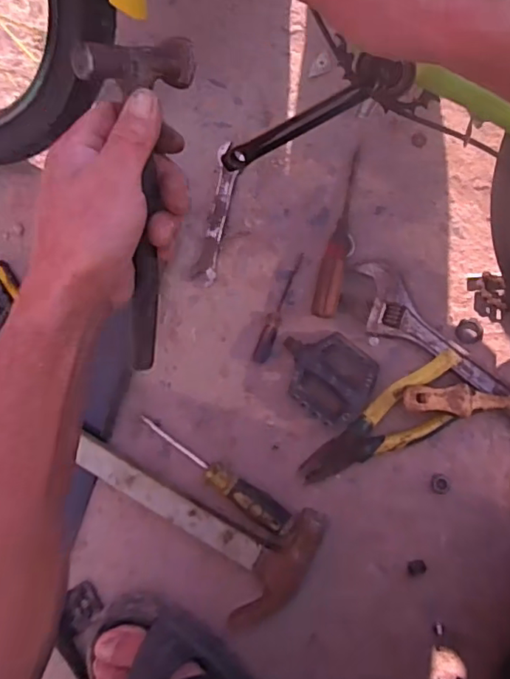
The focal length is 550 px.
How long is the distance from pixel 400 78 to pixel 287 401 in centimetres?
34.7

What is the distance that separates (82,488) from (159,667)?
0.611ft

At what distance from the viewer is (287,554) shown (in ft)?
1.868

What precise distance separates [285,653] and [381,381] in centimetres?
28.5

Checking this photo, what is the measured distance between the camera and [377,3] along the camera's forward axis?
10.11 inches

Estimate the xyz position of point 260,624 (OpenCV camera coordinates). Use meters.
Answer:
(0.012, 0.282, 0.604)

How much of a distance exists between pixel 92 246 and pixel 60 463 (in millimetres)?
125

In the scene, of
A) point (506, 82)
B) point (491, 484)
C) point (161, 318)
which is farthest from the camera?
point (161, 318)

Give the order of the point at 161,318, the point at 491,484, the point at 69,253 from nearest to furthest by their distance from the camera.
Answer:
the point at 69,253, the point at 491,484, the point at 161,318

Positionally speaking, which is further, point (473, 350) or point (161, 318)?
point (161, 318)

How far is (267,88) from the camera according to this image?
0.589 meters

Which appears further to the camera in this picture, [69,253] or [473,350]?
[473,350]

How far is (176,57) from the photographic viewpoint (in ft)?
1.109

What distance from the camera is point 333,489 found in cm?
58.6

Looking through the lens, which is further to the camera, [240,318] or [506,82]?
[240,318]

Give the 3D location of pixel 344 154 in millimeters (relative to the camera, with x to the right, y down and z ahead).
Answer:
(99, -205, 572)

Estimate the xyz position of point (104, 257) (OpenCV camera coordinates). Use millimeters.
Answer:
(-82, -48, 320)

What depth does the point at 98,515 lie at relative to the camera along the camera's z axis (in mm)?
646

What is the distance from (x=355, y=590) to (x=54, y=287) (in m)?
0.435

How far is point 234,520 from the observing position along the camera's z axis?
58.9 centimetres

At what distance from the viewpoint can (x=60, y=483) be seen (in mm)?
346

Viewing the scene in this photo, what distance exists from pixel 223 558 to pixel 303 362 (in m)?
0.211

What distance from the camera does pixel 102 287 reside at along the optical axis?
33.2 centimetres
